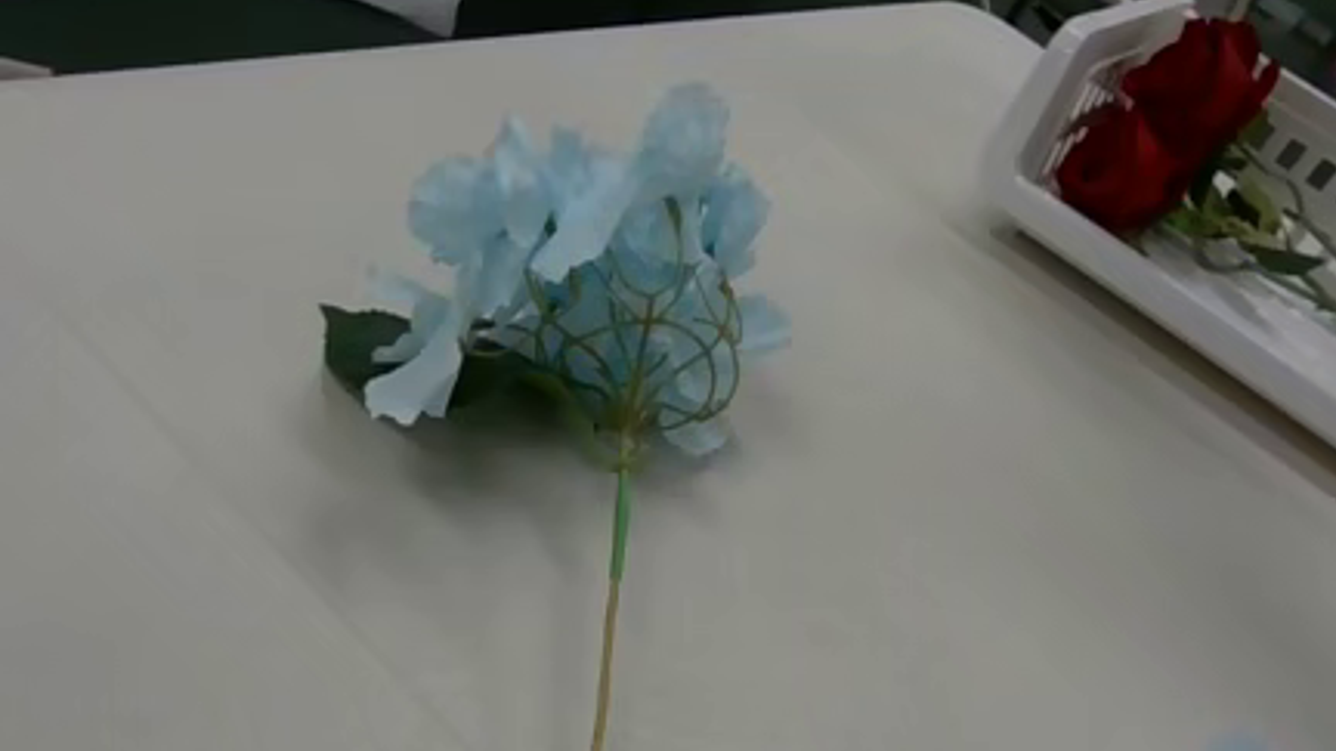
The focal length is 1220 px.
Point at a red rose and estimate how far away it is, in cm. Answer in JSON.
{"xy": [1207, 81], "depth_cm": 72.9}
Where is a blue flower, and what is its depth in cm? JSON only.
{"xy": [632, 295], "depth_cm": 38.8}
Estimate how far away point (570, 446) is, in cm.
43.7
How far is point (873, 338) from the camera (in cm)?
57.5
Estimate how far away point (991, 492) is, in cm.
52.0
